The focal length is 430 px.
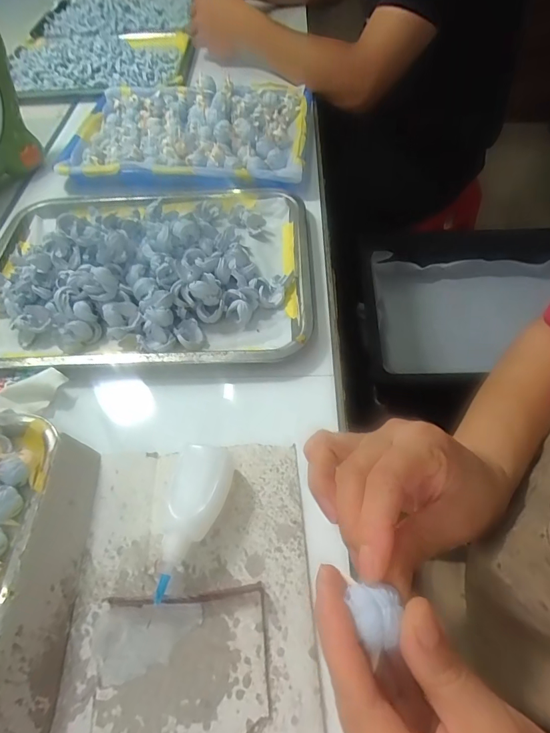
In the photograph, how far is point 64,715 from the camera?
250mm

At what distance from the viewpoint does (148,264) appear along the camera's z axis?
0.430m

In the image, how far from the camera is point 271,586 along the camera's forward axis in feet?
0.939

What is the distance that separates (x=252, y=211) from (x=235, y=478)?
0.330 m

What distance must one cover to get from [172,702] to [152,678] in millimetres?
18

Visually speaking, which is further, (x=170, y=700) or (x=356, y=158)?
(x=356, y=158)

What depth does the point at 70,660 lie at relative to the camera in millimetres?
265

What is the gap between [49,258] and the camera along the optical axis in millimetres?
429

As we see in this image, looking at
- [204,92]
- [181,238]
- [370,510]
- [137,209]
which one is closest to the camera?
[370,510]

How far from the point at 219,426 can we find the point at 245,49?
69.6 centimetres

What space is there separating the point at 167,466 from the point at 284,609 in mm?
135

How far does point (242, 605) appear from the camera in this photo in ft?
0.905

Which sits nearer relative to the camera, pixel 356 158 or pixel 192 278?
pixel 192 278

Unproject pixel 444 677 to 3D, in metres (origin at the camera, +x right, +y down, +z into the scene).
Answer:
(0.067, 0.122, 0.170)

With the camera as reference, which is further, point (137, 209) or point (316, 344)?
point (137, 209)

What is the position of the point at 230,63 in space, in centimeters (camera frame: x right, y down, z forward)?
(-8.3, -56.7, 80.7)

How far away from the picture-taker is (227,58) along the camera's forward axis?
2.615 feet

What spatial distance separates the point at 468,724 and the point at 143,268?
0.407 meters

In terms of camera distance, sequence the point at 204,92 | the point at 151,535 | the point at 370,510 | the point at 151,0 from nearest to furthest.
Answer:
the point at 370,510
the point at 151,535
the point at 204,92
the point at 151,0

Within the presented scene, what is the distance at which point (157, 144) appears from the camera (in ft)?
1.948

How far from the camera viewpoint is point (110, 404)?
1.275ft

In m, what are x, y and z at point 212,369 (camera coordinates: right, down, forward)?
(-0.056, 0.003, 0.386)

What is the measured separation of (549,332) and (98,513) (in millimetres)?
376
